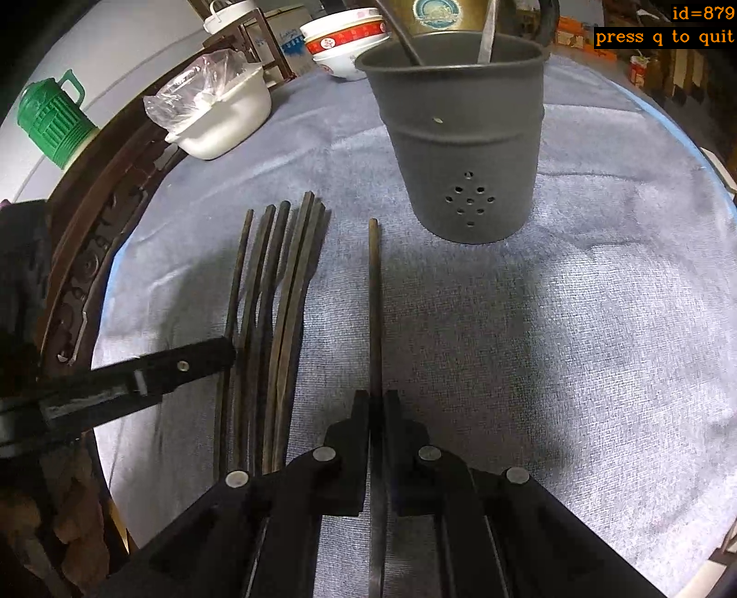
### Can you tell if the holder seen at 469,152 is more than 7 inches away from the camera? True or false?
False.

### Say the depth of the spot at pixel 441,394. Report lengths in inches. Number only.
4.9

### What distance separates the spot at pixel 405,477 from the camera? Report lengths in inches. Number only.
2.7

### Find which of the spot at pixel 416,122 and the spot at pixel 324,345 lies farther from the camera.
spot at pixel 324,345

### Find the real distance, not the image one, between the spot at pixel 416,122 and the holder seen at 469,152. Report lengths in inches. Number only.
0.9

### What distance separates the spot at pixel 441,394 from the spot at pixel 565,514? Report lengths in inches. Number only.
3.2

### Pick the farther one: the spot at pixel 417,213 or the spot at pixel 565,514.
spot at pixel 417,213

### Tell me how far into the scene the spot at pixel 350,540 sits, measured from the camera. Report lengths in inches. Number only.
4.3

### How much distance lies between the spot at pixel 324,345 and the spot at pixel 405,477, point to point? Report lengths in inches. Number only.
3.7

